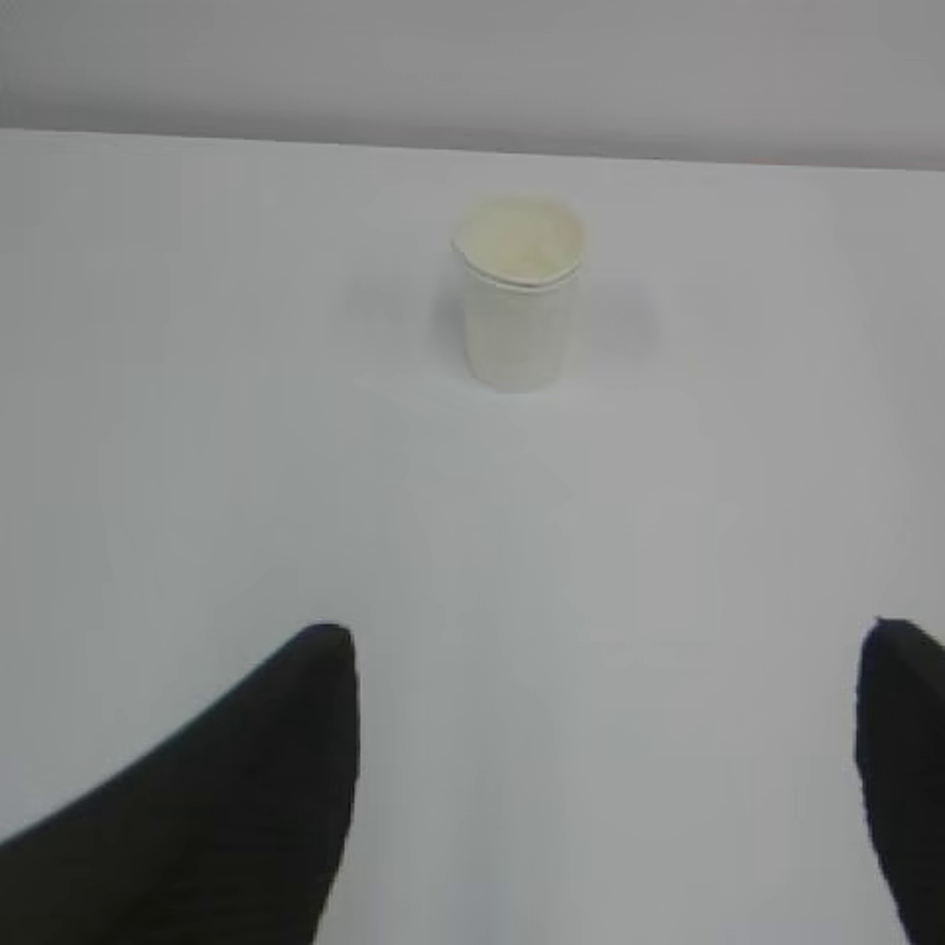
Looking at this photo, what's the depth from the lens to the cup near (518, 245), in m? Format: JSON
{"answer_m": 0.518}
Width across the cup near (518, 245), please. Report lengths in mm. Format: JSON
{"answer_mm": 55}
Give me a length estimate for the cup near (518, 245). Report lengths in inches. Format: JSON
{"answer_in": 4.0}
